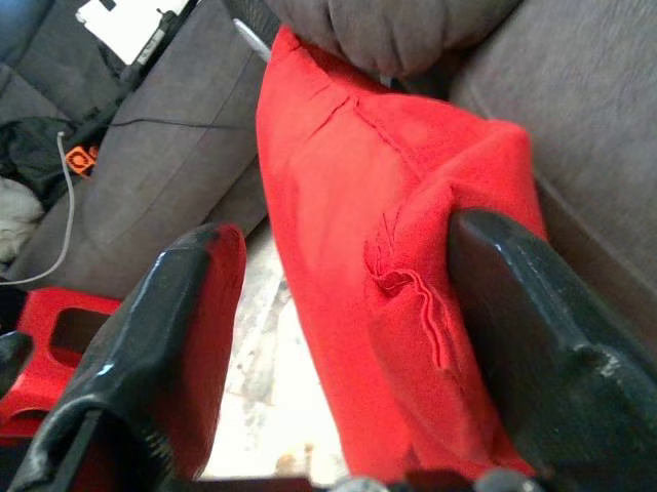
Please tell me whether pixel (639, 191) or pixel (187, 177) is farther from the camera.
My answer is pixel (187, 177).
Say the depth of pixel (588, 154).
The depth is 14.9 centimetres.
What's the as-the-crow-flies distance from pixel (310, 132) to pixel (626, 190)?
Roughly 16.7 centimetres in a straight line.
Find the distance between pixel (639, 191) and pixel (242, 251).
12.6 centimetres
